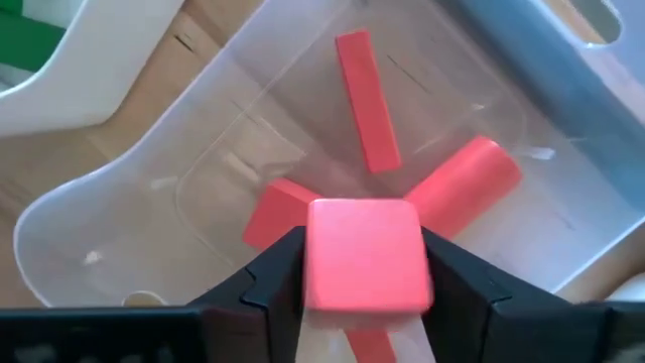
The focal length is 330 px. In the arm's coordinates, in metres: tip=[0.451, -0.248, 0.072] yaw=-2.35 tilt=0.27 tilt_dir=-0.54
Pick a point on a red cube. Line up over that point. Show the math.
Red cube: at (363, 250)
Spot straight below the gripper: (359, 238)
Offset right in the image ~ -0.001 m
Offset up in the image ~ 0.004 m
Image right, in the arm's axes = (cos(yaw), sin(yaw)) = (cos(-2.35), sin(-2.35)) = (-0.703, -0.711)
Image up, in the arm's axes = (-sin(yaw), cos(yaw)) = (0.711, -0.703)
Move = offset right * image right + offset up * image up = -0.001 * (-0.703, -0.711) + 0.004 * (0.711, -0.703) = (0.004, -0.002) m
Goal = tip + move = (0.451, -0.248) + (0.004, -0.002) = (0.455, -0.250) m
Length of the move = sqrt(0.004**2 + (-0.002)**2) = 0.004 m
Lined up to begin with (within 0.02 m)? 0.004 < 0.02, so yes
